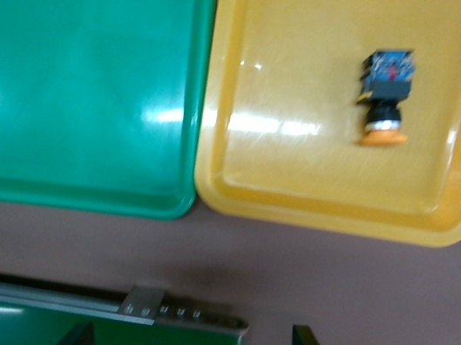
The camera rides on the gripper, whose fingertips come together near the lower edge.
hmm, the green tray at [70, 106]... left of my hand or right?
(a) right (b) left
(b) left
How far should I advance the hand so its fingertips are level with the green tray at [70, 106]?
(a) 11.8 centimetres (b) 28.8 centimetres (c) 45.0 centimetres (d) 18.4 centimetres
(d) 18.4 centimetres
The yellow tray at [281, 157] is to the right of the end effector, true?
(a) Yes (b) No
(a) Yes
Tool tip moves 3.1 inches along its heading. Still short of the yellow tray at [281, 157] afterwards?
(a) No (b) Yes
(b) Yes
